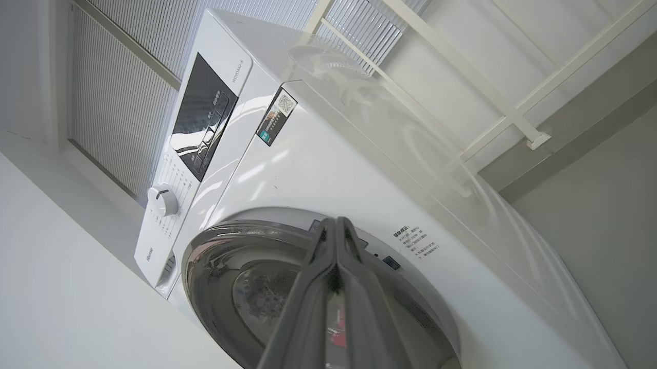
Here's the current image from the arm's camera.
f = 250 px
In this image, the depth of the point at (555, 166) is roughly 815 millimeters.
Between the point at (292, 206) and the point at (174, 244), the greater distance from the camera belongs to the point at (174, 244).
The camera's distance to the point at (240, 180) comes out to 316 millimeters.
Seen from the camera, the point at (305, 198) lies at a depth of 288 millimeters.
